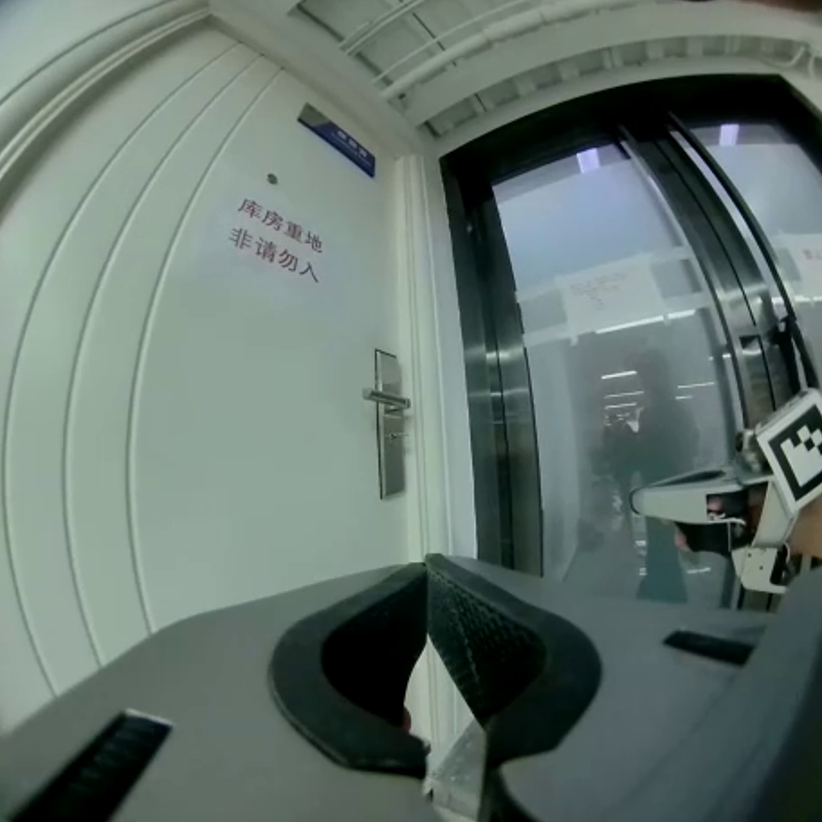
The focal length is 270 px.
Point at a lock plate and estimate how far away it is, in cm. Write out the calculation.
Pixel: (390, 447)
Edges: (379, 350), (401, 492)
Apparent size = sqrt((401 - 379)^2 + (492 - 350)^2) = 144 px
Real size ≈ 34.0 cm
Depth = focal length * real size / apparent size = 270 * 34.0 / 144 = 63.8 cm
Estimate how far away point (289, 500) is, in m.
0.41
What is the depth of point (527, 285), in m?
0.96
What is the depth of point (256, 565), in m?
0.34
